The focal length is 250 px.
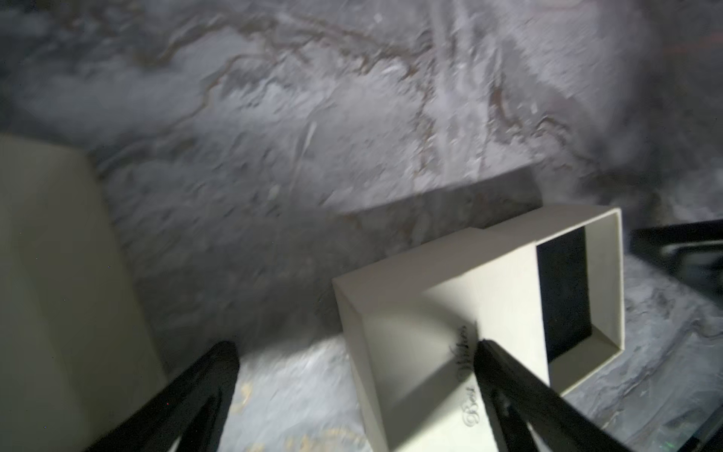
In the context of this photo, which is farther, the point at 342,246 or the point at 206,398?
the point at 342,246

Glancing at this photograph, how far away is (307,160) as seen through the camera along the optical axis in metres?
0.102

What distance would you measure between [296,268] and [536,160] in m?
0.146

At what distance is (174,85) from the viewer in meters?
0.085

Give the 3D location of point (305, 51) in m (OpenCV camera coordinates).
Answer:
(-0.020, -0.059, 0.099)

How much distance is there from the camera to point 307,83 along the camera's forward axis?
3.94 inches

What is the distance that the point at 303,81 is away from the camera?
99mm

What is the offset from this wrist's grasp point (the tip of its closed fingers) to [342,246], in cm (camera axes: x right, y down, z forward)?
(-0.6, -3.7, 1.5)

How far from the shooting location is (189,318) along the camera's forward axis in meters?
0.093

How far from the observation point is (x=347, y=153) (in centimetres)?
10.8

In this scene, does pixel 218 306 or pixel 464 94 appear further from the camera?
pixel 464 94

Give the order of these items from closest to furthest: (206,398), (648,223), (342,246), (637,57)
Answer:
1. (206,398)
2. (342,246)
3. (637,57)
4. (648,223)

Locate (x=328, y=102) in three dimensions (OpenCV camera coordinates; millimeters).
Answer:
(-12, -43, 103)

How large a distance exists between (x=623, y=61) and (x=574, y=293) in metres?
0.149

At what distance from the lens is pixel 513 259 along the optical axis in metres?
0.097

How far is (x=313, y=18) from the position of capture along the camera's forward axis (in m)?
0.099

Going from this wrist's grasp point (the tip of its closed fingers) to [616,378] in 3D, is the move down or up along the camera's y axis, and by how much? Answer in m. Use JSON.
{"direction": "down", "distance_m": 0.071}

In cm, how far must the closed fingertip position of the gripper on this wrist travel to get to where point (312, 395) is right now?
3.6

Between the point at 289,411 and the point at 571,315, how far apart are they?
169mm

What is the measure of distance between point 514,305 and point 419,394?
4.9 cm

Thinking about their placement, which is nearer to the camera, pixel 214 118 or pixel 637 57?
pixel 214 118

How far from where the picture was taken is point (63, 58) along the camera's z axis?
0.075 meters

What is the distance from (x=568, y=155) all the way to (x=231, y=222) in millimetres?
193

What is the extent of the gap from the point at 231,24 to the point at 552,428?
0.482 feet

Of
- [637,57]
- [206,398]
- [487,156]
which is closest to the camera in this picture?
[206,398]

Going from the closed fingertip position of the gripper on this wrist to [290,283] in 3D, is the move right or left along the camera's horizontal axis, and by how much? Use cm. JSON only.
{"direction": "left", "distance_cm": 2.7}

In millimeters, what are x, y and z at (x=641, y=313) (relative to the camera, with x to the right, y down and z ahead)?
(231, 76, 204)
